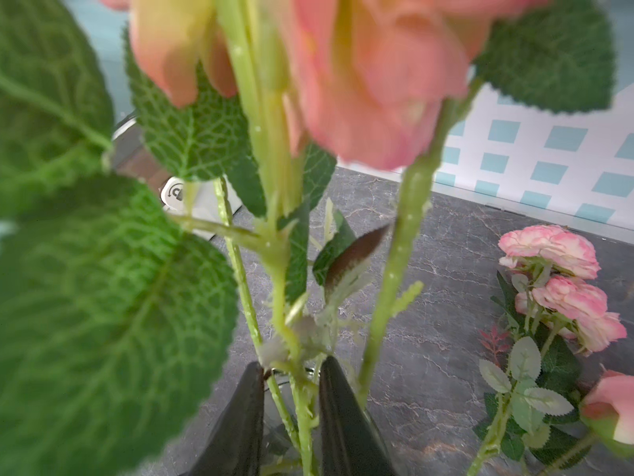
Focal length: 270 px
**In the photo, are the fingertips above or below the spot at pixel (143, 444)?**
Above.

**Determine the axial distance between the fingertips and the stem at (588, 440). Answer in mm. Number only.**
75

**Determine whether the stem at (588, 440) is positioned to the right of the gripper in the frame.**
Yes.

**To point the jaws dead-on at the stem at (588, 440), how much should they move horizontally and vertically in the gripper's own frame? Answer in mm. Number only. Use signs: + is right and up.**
[268, -175]

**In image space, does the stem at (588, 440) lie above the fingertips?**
No.

